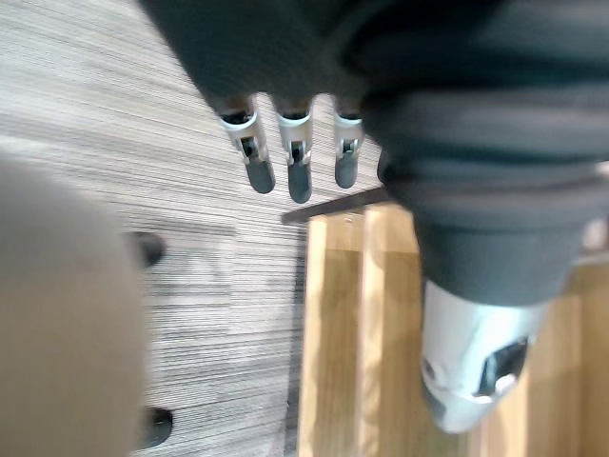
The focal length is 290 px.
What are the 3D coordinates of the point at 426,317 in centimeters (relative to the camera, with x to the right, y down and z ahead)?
(2.9, 2.0, 7.2)

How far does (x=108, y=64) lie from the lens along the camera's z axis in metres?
0.48

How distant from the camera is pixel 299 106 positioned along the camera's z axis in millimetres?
99

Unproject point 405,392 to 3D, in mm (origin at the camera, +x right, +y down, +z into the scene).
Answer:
(129, 217, 400)

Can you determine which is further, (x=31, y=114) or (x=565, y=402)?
(x=31, y=114)

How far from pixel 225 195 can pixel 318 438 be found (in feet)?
1.63

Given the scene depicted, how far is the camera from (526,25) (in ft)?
0.12

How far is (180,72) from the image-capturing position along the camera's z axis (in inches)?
21.38

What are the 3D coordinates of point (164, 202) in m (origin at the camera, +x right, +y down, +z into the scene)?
(-0.270, -0.062, 0.521)

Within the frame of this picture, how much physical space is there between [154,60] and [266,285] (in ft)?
1.54

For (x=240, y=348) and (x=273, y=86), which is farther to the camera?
(x=240, y=348)

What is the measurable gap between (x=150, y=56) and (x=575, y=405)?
2.642ft

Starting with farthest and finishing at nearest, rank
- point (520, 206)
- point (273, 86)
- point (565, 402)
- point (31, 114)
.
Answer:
1. point (31, 114)
2. point (565, 402)
3. point (273, 86)
4. point (520, 206)

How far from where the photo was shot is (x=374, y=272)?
0.41 m

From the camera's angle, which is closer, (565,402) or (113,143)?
(565,402)

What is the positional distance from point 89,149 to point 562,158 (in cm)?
60.1

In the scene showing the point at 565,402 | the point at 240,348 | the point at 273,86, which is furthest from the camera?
the point at 240,348

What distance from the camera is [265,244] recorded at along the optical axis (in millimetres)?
614

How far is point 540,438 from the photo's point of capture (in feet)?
0.92

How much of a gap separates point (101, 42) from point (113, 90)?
0.266 ft

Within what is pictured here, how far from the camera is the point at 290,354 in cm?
63.4

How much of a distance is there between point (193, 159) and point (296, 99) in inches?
21.09

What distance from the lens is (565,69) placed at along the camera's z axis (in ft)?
0.13
